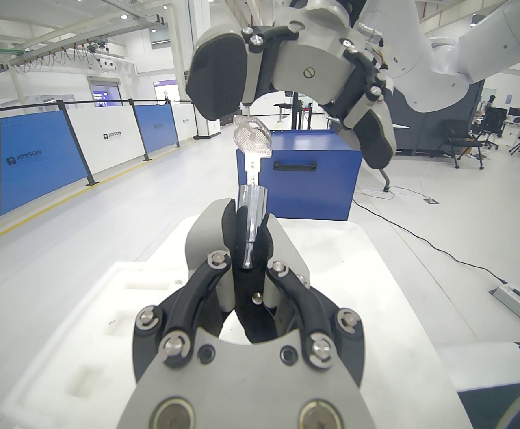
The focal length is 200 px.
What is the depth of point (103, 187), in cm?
281.2
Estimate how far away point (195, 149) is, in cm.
480.2
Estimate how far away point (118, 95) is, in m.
5.157
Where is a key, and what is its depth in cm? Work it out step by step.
Position in the image: (252, 136)
Edges: (241, 150), (271, 150)
Size in the image = 271 − 241 = 30 px
Actual size ≈ 2.0 cm
Distance from the camera = focal length × actual size ÷ size in the image = 200 × 2.0 ÷ 30 = 13.3 cm
